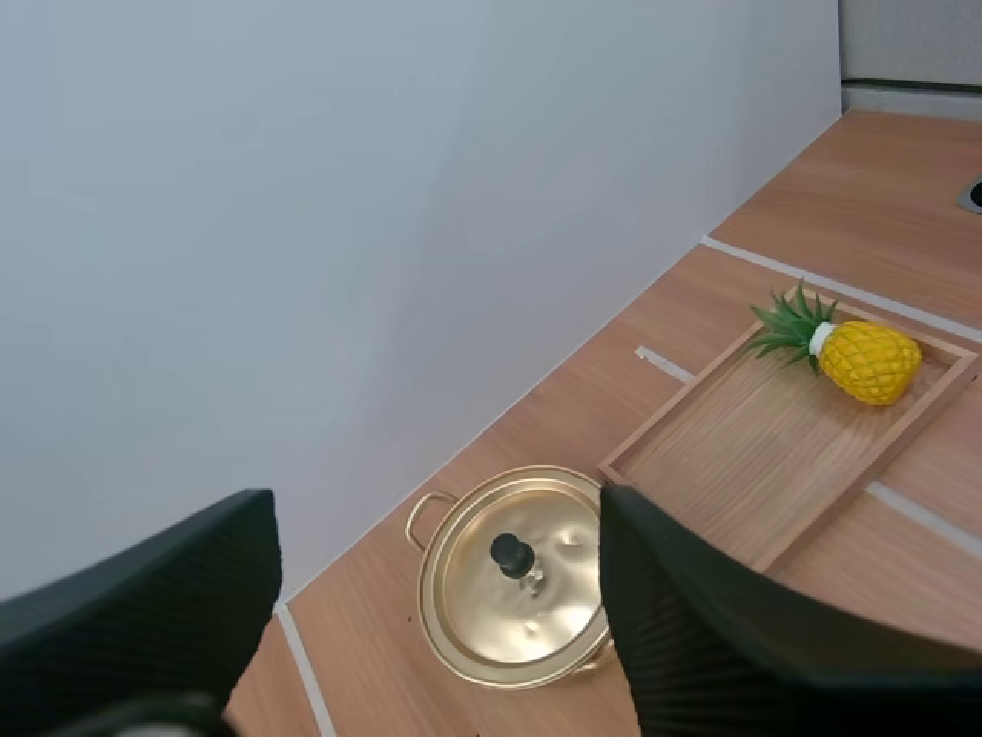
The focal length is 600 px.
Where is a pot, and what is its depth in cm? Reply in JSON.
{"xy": [522, 590], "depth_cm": 42.2}
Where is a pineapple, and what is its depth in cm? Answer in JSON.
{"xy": [867, 361], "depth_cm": 44.1}
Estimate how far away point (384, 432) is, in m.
0.576
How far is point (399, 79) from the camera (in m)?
0.435
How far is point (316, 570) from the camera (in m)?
0.608
